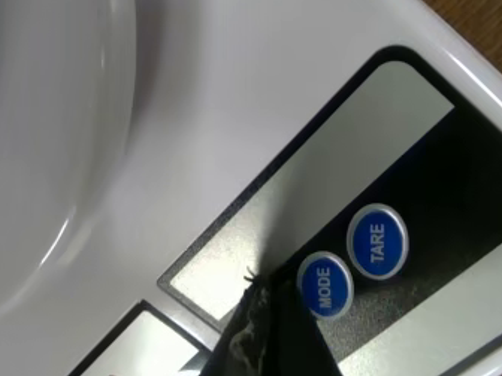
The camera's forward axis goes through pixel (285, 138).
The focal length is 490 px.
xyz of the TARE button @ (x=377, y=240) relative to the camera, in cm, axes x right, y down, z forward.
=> [1.7, 1.9, 8.8]
